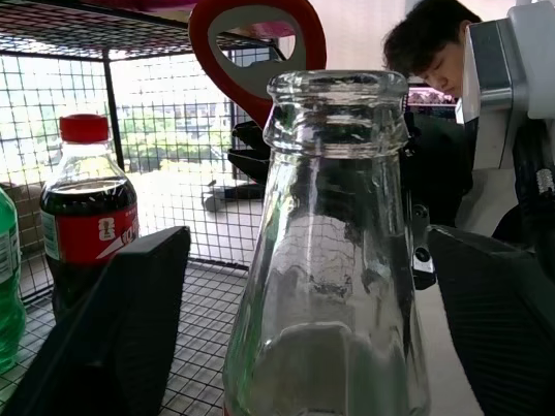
Q1. Could you estimate how far the point at column 2, row 274 is from the camera? A rough figure will do.
A1. 0.23 metres

Q2. Give an estimate of the distance between the point at column 2, row 274 and the point at column 63, row 194. A rough figure will do.
A2. 0.06 metres

Q3. How far is the point at column 552, row 153 from me, looking through this camera? A rough figure will do.
A3. 0.13 metres

Q4. In three-dimensional space, how far apart are the point at column 491, row 151 and the point at column 2, row 264? A rough figure will do.
A4. 0.25 metres

Q5. From where the camera stands, is the point at column 2, row 264 or the point at column 98, row 39 closer?
A5. the point at column 2, row 264

